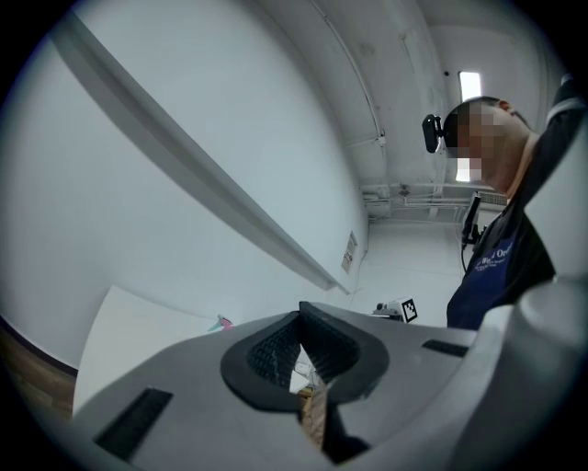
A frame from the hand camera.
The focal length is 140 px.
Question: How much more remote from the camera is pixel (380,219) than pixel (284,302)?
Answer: 155 centimeters.

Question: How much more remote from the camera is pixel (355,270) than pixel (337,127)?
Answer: 80 centimeters.

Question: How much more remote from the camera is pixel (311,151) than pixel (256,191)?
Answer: 38 centimeters.

